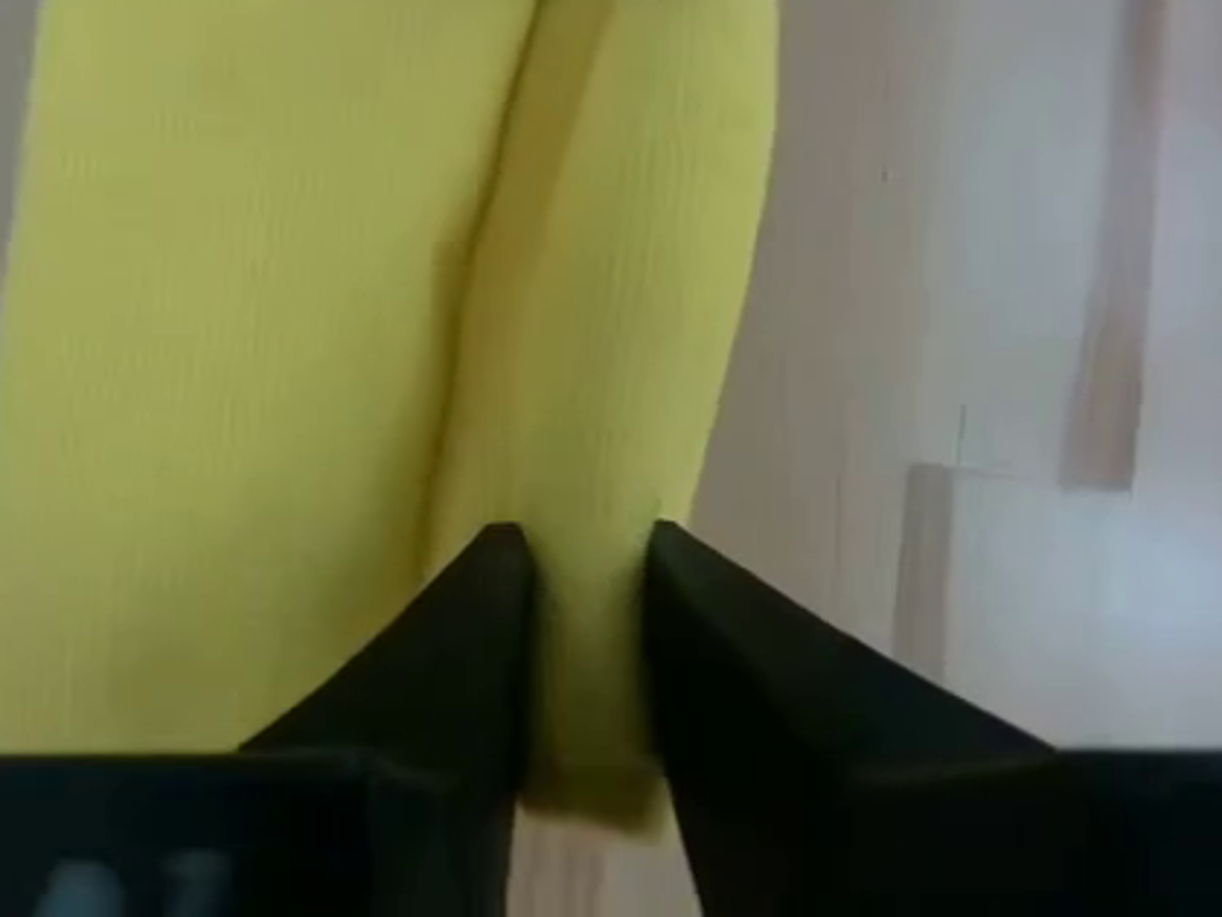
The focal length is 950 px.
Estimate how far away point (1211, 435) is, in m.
0.16
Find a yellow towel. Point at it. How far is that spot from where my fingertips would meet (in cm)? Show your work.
Where the fingertips would meet: at (572, 567), depth ≈ 11.0 cm
Yellow towel: at (402, 85), depth ≈ 12.0 cm
Ahead = object depth - fingertip depth = 12.0 - 11.0 = 1.0 cm
Right of the fingertips ≈ -2.1 cm
Down from the fingertips ≈ -6.0 cm
Distance = √(ahead² + right² + down²) = √(1.0² + (-2.1)² + (-6.0)²) = 6.4 cm
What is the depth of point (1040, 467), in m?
0.15
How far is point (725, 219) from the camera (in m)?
0.10
